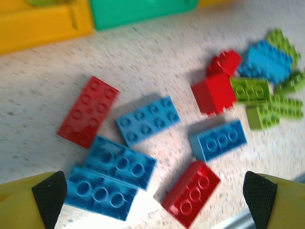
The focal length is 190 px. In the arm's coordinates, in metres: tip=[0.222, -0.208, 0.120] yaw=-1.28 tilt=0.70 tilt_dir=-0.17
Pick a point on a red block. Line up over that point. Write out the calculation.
Red block: pixel (214, 93)
Where the gripper would land: (122, 162)
Gap right in the picture: about 0.099 m
Gap up in the picture: about 0.074 m
Picture right, in the arm's axes = (cos(yaw), sin(yaw)) = (cos(-1.28), sin(-1.28)) = (0.287, -0.958)
Picture up, in the arm's axes = (-sin(yaw), cos(yaw)) = (0.958, 0.287)
Move = gap right * picture right + gap up * picture up = 0.099 * (0.287, -0.958) + 0.074 * (0.958, 0.287) = (0.099, -0.074) m
Target = tip + move = (0.222, -0.208) + (0.099, -0.074) = (0.321, -0.282) m
Length of the move = sqrt(0.099^2 + (-0.074)^2) = 0.124 m
Lined up to begin with (within 0.02 m)? 0.124 >= 0.02, so no
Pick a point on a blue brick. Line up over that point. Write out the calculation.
Blue brick: pixel (147, 119)
Where the gripper would land: (122, 162)
Gap right in the picture: about 0.025 m
Gap up in the picture: about 0.043 m
Picture right, in the arm's axes = (cos(yaw), sin(yaw)) = (cos(-1.28), sin(-1.28)) = (0.287, -0.958)
Picture up, in the arm's axes = (-sin(yaw), cos(yaw)) = (0.958, 0.287)
Move = gap right * picture right + gap up * picture up = 0.025 * (0.287, -0.958) + 0.043 * (0.958, 0.287) = (0.048, -0.012) m
Target = tip + move = (0.222, -0.208) + (0.048, -0.012) = (0.270, -0.220) m
Length of the move = sqrt(0.048^2 + (-0.012)^2) = 0.049 m
Lined up to begin with (within 0.02 m)? 0.049 >= 0.02, so no
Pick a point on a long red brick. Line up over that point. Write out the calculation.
Long red brick: pixel (88, 112)
Where the gripper would land: (122, 162)
Gap right in the picture: about -0.033 m
Gap up in the picture: about 0.047 m
Picture right, in the arm's axes = (cos(yaw), sin(yaw)) = (cos(-1.28), sin(-1.28)) = (0.287, -0.958)
Picture up, in the arm's axes = (-sin(yaw), cos(yaw)) = (0.958, 0.287)
Move = gap right * picture right + gap up * picture up = -0.033 * (0.287, -0.958) + 0.047 * (0.958, 0.287) = (0.036, 0.045) m
Target = tip + move = (0.222, -0.208) + (0.036, 0.045) = (0.258, -0.163) m
Length of the move = sqrt(0.036^2 + 0.045^2) = 0.058 m
Lined up to begin with (within 0.02 m)? 0.058 >= 0.02, so no
